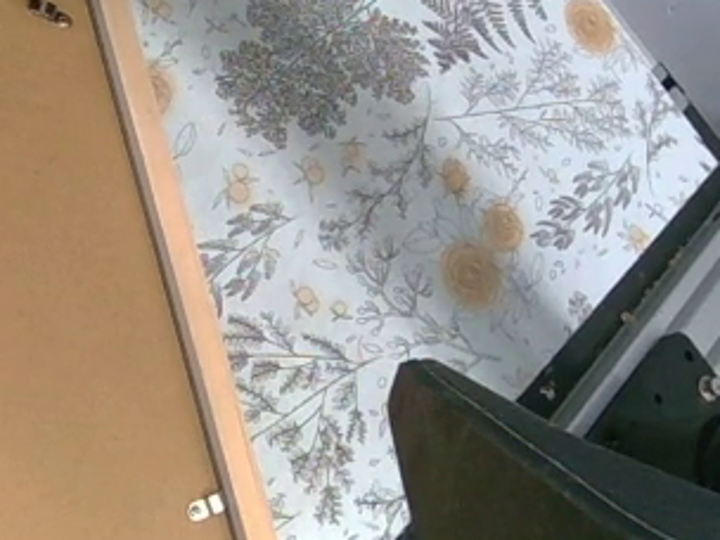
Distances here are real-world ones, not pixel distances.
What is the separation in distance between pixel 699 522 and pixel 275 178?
0.43m

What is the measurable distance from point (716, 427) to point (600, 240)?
0.15 metres

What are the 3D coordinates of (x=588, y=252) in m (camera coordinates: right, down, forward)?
(0.126, -0.011, 0.632)

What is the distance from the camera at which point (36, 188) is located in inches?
17.19

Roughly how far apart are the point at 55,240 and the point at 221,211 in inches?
3.47

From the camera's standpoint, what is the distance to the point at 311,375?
0.50m

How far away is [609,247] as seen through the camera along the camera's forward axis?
0.64 metres

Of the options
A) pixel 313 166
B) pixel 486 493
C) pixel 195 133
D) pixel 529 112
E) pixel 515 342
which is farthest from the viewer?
pixel 529 112

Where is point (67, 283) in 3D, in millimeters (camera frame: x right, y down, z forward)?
(-128, 6, 433)

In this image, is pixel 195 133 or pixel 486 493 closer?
pixel 486 493

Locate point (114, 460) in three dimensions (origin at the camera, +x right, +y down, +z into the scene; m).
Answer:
(-0.104, 0.082, 0.425)

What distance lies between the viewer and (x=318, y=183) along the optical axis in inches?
20.90

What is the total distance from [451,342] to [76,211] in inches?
8.32

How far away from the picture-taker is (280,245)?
0.51 meters

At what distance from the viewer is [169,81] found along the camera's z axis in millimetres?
495

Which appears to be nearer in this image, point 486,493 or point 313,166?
point 486,493

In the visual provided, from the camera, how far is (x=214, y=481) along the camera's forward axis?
0.45m

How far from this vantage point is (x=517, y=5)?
0.66 m

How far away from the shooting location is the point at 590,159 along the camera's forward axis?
2.152 feet

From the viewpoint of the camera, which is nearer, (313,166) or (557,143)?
(313,166)

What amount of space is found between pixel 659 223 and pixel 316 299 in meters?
0.26

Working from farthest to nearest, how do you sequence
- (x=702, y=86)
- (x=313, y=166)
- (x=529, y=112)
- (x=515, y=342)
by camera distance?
1. (x=702, y=86)
2. (x=529, y=112)
3. (x=515, y=342)
4. (x=313, y=166)

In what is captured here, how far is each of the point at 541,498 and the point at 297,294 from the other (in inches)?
15.80
